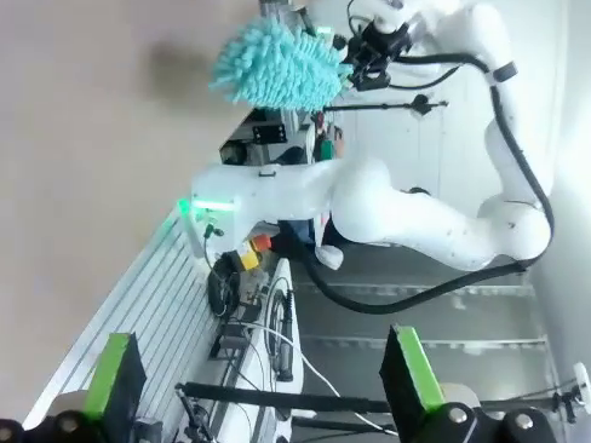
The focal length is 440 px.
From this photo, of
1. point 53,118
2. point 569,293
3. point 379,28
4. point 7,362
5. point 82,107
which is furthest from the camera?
point 569,293

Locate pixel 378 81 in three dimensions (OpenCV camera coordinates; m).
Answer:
(0.149, -0.248, 0.747)

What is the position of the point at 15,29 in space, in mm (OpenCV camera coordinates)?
(-206, -145, 258)

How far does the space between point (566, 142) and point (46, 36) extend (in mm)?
3405

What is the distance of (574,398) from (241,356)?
0.706 meters

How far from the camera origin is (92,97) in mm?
362

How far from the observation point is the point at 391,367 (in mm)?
130

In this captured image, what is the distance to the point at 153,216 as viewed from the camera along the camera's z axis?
0.478m

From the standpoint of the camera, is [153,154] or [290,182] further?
[290,182]

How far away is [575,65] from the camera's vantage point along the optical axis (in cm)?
262.7

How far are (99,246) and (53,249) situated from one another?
0.210 feet

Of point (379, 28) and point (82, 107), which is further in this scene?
point (379, 28)

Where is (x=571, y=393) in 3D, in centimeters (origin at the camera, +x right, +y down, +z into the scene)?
(39.0, 23.8, 49.8)

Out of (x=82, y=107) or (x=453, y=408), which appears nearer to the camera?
(x=453, y=408)

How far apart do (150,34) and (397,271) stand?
3.184 m

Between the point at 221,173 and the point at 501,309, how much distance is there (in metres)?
2.907

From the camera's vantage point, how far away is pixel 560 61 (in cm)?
274.8

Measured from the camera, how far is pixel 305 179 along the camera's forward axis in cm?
84.7

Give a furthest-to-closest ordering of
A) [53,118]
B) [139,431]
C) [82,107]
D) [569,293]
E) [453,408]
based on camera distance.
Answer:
[569,293] → [139,431] → [82,107] → [53,118] → [453,408]

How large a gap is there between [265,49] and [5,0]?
27.2 centimetres

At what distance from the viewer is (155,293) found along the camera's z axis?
0.751 m

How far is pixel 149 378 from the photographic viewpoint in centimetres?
71.7

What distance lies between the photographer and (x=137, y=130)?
441 millimetres
